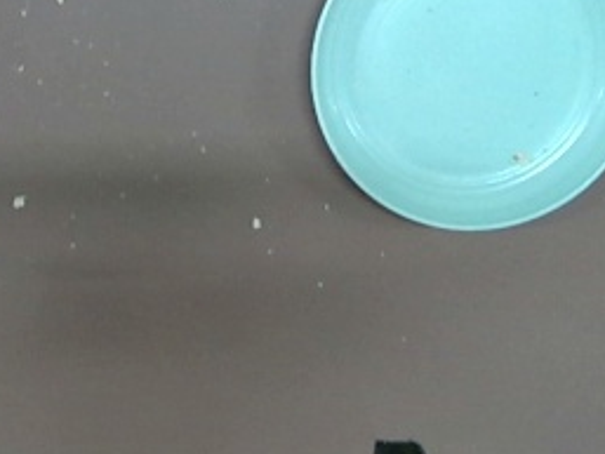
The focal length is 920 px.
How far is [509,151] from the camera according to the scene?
58.0 centimetres

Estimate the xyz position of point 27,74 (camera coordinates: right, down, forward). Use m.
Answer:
(-0.169, -0.093, 0.539)

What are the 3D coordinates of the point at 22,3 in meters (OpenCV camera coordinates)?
(-0.169, -0.135, 0.527)

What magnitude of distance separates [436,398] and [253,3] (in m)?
0.28

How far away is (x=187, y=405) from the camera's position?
61.4 centimetres

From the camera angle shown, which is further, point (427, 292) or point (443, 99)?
point (427, 292)

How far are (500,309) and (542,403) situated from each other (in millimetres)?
72

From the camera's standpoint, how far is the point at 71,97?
0.55m

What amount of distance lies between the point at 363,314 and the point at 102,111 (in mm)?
212

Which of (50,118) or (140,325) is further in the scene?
(140,325)

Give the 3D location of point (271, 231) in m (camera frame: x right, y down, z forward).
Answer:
(-0.021, 0.002, 0.586)

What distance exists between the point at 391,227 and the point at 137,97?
7.07 inches

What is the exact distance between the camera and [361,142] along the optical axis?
563 mm

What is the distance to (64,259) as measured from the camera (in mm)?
576

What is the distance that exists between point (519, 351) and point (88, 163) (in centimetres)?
30.3

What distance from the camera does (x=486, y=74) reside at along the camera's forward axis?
565 millimetres

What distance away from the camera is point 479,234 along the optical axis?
602 mm

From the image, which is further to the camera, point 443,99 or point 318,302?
point 318,302

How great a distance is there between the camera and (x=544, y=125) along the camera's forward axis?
57.7 cm

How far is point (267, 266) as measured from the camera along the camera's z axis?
592 mm

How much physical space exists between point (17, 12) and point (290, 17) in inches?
6.57
